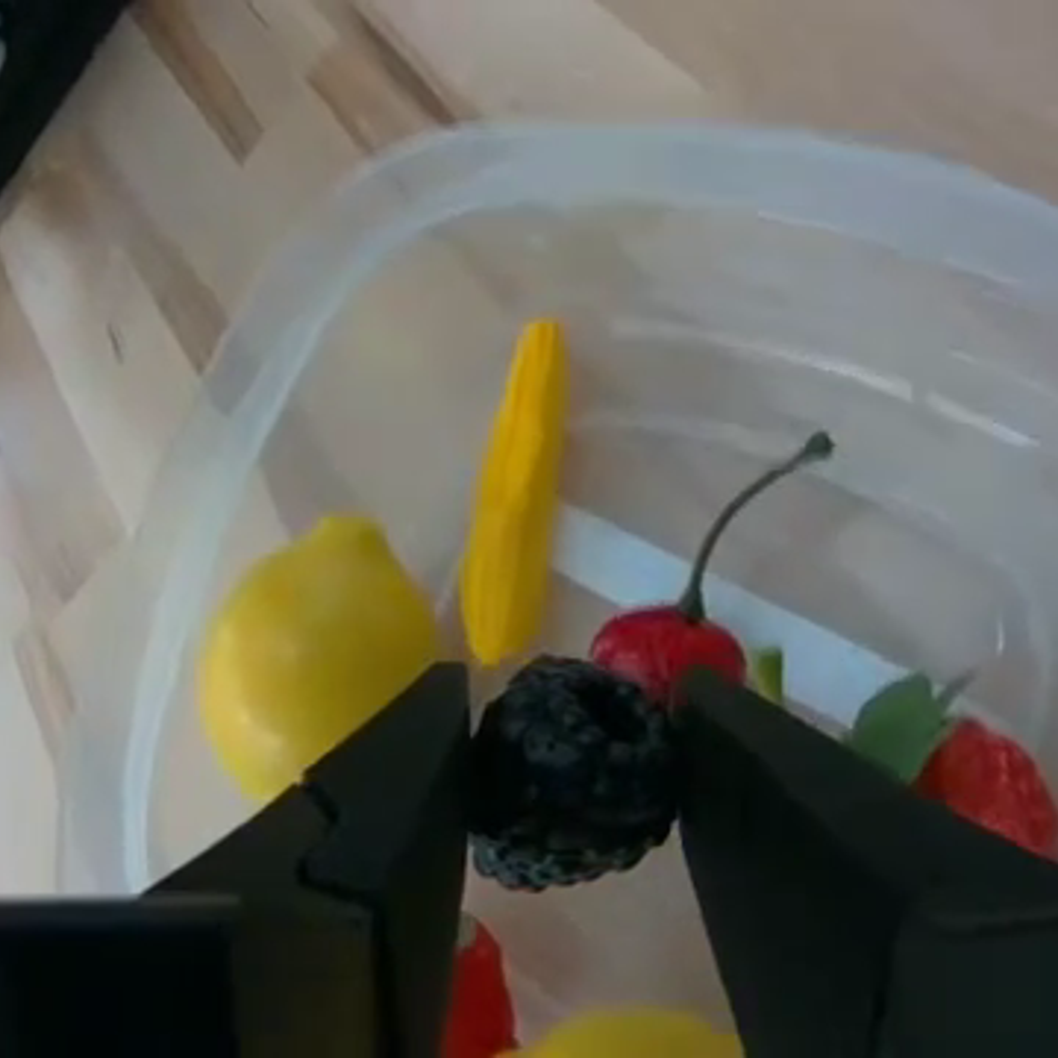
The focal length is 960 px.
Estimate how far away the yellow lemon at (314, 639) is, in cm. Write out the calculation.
Physical span ≈ 4.5 cm
Opposite edges: (207, 732), (399, 566)
Span in pixels = √((399 − 207)² + (732 − 566)²) = 254 px
Depth = focal length × physical span / span in pixels = 960 × 4.5 / 254 = 17.0 cm
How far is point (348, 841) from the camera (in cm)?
6.5
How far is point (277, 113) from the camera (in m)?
0.250
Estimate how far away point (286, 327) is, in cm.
23.4
